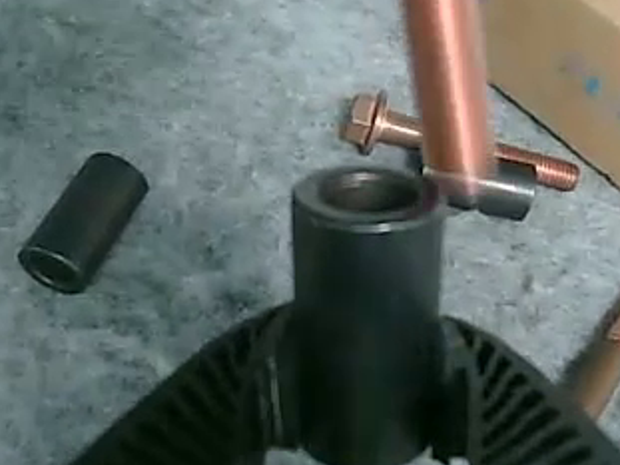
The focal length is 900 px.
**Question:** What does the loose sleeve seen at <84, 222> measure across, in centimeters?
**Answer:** 1.8

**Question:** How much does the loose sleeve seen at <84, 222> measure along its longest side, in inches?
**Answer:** 1.5

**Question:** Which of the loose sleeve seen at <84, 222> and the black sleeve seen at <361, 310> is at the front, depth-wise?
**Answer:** black sleeve

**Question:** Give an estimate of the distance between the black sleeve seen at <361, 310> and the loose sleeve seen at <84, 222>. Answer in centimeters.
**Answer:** 13.9

